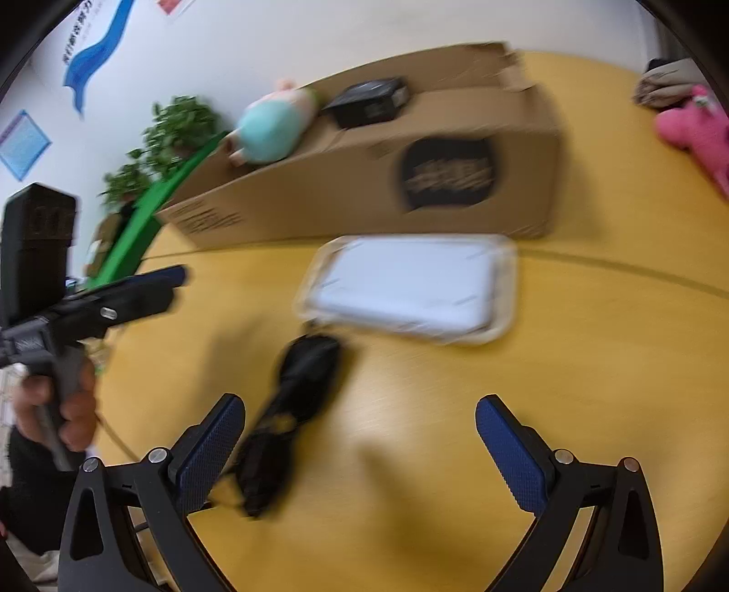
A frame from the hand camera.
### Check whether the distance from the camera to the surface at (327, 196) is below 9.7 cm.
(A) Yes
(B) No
B

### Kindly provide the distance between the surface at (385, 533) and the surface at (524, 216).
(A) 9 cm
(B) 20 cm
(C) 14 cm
B

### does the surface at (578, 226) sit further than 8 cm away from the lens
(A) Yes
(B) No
A

